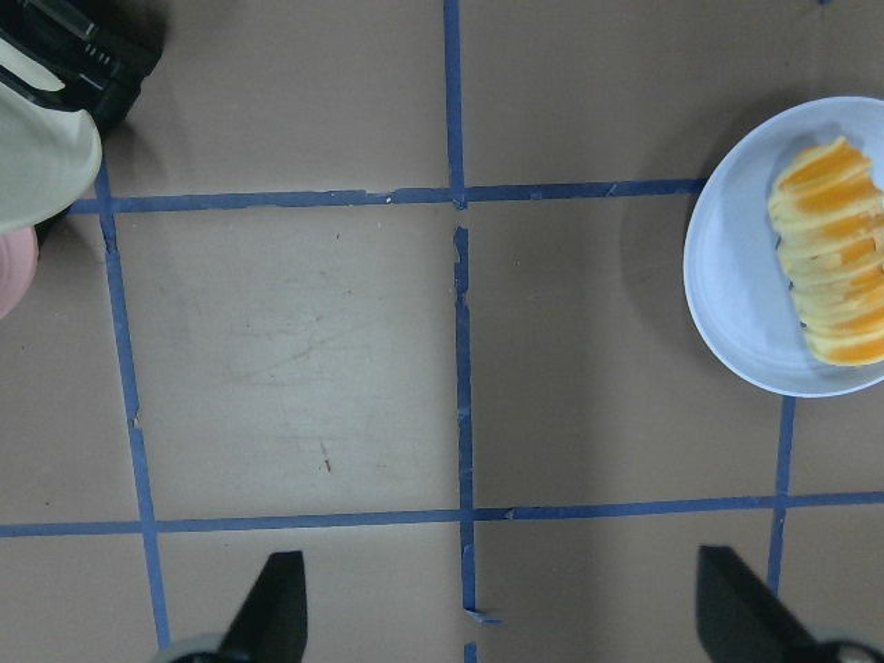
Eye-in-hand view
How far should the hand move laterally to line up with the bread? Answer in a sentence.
It's 22.6 centimetres right.
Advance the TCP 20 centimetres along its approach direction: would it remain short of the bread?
Yes
